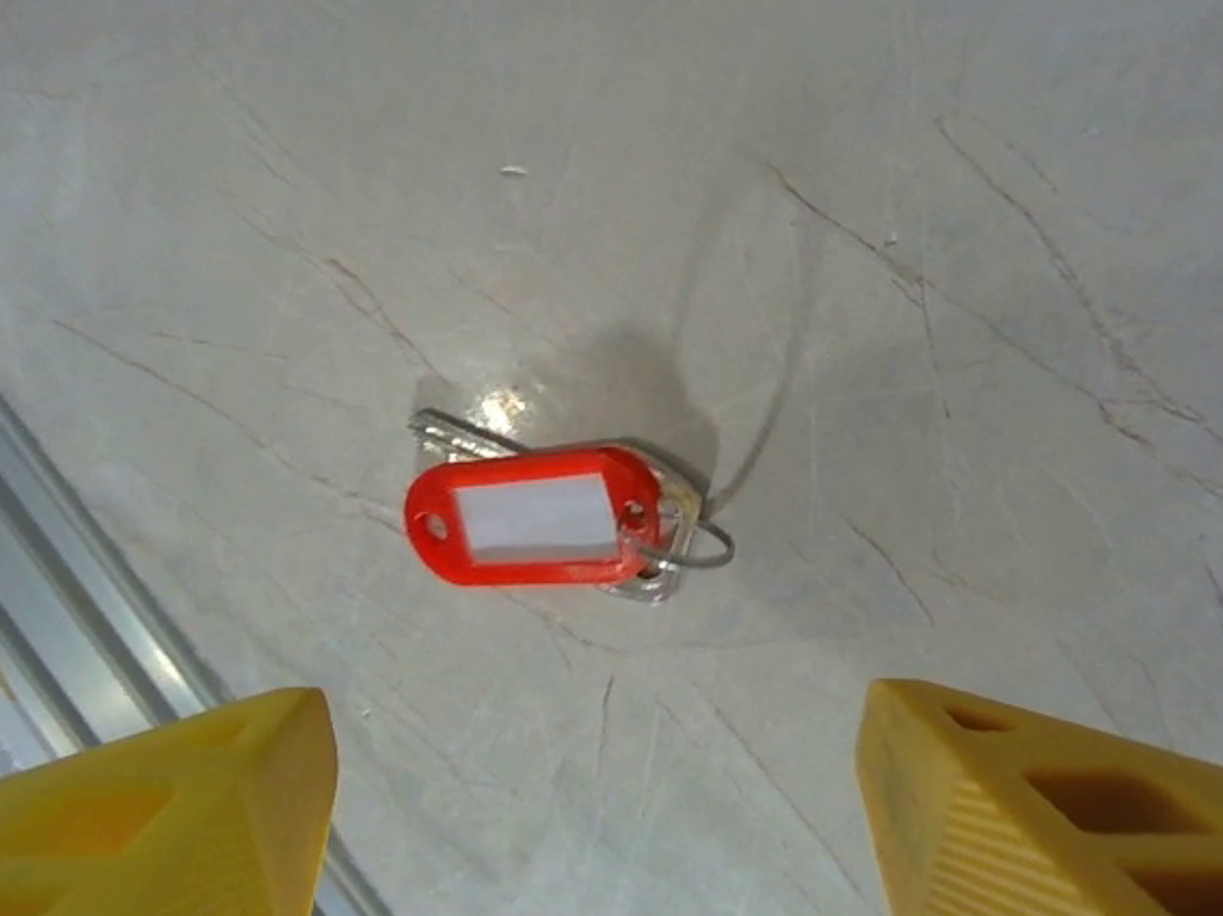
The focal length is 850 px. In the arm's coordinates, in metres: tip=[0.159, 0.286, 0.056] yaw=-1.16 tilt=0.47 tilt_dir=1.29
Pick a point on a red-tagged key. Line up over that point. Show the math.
Red-tagged key: pixel (558, 517)
Spot straight below the gripper: (697, 588)
Offset right in the picture ≈ -0.023 m
Offset up in the picture ≈ 0.009 m
Picture right, in the arm's axes = (cos(yaw), sin(yaw)) = (cos(-1.16), sin(-1.16)) = (0.399, -0.917)
Picture up, in the arm's axes = (-sin(yaw), cos(yaw)) = (0.917, 0.399)
Move = offset right × picture right + offset up × picture up = -0.023 × (0.399, -0.917) + 0.009 × (0.917, 0.399) = (-0.001, 0.025) m
Target = tip + move = (0.159, 0.286) + (-0.001, 0.025) = (0.158, 0.311) m
Length of the move = √((-0.001)² + 0.025²) = 0.025 m
Lined up to begin with (within 0.02 m)? 0.025 ≥ 0.02, so no
